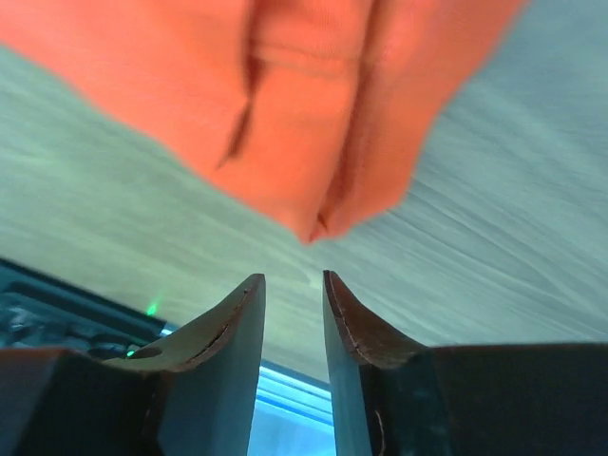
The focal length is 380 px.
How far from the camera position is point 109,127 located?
0.517 feet

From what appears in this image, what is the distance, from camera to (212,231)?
0.649ft

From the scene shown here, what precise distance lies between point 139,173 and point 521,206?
0.559 ft

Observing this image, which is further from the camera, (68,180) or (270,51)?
(68,180)

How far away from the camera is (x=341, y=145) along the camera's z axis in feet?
0.454

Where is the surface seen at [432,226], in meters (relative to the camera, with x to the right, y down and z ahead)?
(0.059, -0.002, 0.173)

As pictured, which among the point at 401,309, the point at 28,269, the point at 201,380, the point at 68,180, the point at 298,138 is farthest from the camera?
the point at 28,269

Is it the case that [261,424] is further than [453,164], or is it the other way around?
[261,424]

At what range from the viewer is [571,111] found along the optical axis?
0.125m

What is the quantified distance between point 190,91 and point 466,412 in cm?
12.7

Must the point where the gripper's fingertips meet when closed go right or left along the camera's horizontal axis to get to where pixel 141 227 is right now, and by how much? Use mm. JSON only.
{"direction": "left", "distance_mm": 85}

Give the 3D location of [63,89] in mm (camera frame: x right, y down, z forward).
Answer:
(-96, -56, 147)

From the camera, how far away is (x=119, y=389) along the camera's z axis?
4.3 centimetres

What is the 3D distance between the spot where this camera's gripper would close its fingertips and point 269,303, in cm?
9.9

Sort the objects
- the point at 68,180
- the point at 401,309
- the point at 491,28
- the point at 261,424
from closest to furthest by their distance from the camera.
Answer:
the point at 491,28 < the point at 68,180 < the point at 401,309 < the point at 261,424

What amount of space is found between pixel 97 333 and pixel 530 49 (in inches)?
12.73

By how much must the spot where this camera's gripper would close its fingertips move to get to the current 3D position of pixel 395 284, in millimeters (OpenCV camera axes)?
(55, 11, 60)

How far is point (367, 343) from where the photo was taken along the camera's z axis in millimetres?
78

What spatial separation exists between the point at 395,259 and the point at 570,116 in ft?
0.318

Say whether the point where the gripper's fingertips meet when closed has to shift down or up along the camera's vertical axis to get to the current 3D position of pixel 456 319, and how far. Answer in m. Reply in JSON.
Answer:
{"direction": "down", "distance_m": 0.034}

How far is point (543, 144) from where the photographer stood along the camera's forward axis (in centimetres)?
13.5

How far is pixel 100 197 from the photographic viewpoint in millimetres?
191

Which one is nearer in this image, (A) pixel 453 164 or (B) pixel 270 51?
(B) pixel 270 51

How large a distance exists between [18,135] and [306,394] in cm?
29.8

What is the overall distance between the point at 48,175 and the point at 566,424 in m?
0.219

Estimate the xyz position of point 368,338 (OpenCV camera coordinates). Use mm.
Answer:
(13, 23, 81)

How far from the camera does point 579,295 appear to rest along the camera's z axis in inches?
7.64
